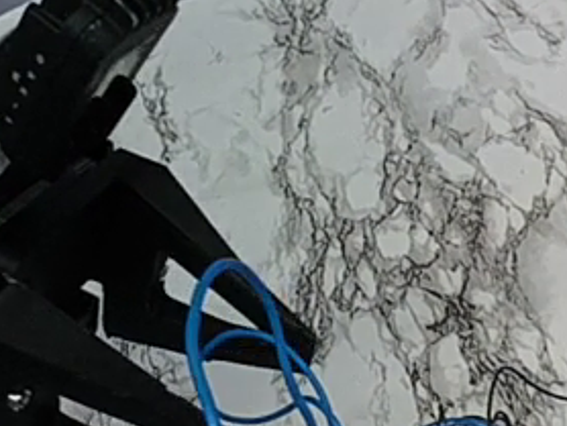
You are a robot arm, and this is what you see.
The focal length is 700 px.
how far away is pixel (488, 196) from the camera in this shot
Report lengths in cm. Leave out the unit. 45.2
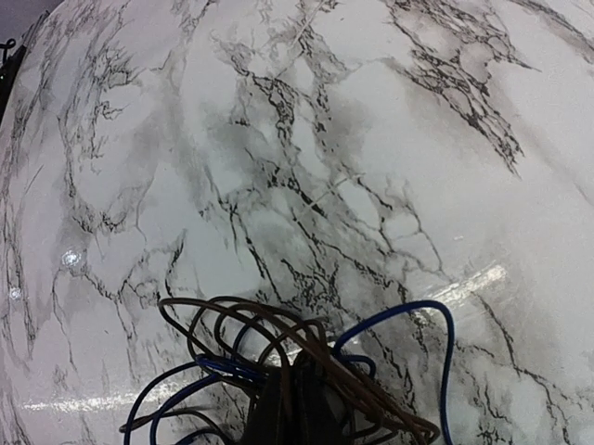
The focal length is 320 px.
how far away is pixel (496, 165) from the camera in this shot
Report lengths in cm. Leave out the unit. 9.9
